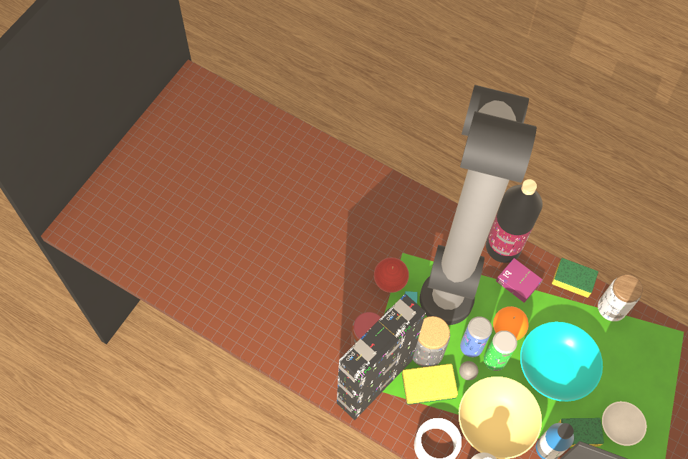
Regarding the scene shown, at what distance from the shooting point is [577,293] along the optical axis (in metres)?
2.21

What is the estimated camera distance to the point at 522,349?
6.863 feet

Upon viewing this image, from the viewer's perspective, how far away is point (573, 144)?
10.860ft

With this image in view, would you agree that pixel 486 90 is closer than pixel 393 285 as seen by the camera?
Yes

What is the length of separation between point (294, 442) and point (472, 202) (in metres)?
1.41

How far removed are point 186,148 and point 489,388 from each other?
0.96 metres

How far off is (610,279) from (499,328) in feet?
3.67

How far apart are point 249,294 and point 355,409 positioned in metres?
0.40

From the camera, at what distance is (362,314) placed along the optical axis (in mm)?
2056

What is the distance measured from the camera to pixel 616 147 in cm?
330.9

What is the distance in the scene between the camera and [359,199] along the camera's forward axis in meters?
2.30

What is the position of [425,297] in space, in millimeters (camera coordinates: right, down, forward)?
(189, 157, 2157)

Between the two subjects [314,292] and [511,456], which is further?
[314,292]

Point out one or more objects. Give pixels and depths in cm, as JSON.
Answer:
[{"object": "bottle", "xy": [555, 441], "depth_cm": 192.3}, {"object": "jar", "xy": [431, 342], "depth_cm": 199.8}]

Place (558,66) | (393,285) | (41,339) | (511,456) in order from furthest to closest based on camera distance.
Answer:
(558,66), (41,339), (393,285), (511,456)

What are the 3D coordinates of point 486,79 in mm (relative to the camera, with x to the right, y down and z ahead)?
(524, -550, 3421)

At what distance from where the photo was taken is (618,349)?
214.9 cm

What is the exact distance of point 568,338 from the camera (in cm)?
213.7
